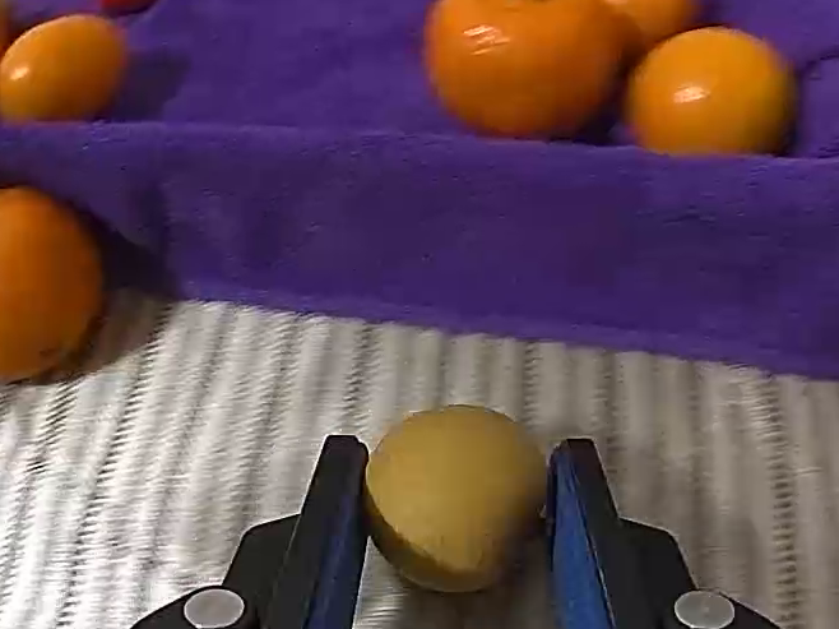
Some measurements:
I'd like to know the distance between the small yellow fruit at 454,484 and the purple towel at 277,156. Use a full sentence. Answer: The small yellow fruit at 454,484 and the purple towel at 277,156 are 6.9 centimeters apart.
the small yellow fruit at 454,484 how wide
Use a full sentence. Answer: The small yellow fruit at 454,484 is approximately 2.5 centimeters in width.
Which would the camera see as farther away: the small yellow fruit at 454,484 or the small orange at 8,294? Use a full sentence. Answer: Of the small yellow fruit at 454,484 and the small orange at 8,294, the one with the larger depth is the small orange.
